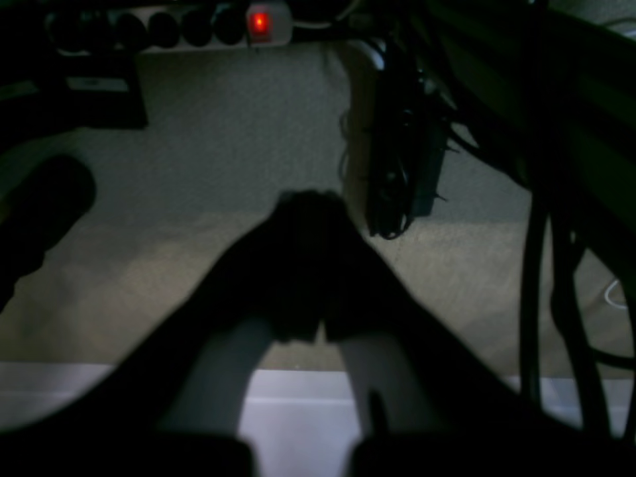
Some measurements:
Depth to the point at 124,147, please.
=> Its depth is about 61.6 centimeters.
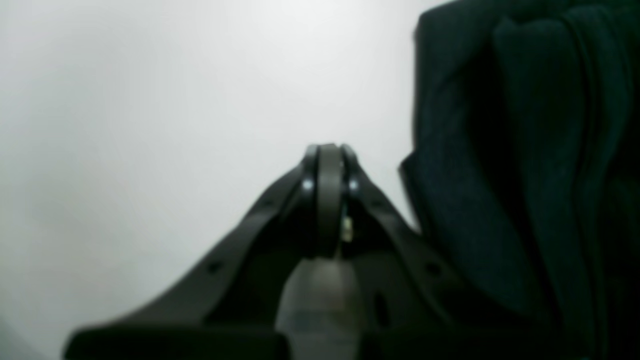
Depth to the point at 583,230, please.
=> Its depth is about 13.1 centimeters.
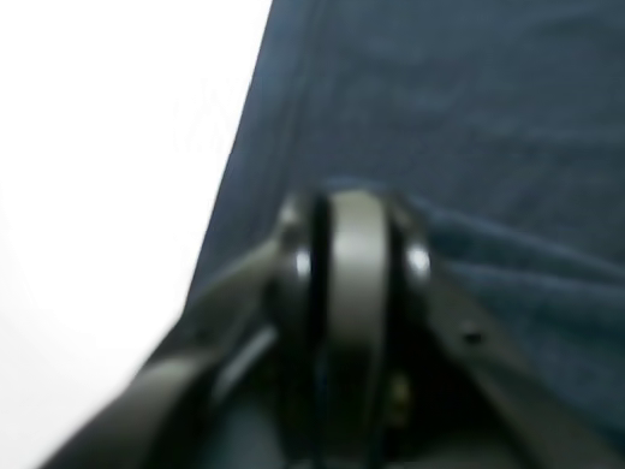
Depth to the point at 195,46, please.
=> Its depth is about 22.9 centimeters.
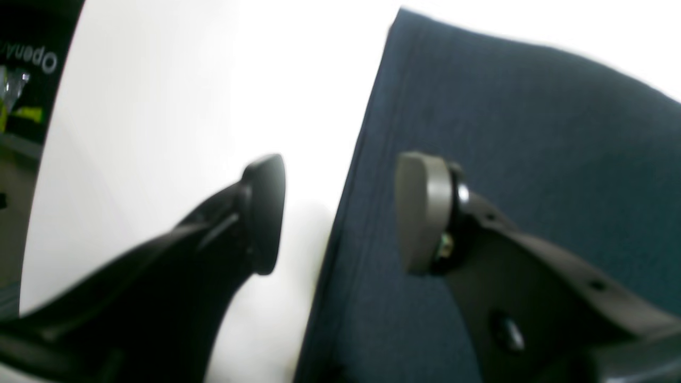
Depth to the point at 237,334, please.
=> Its depth is about 19.8 centimeters.
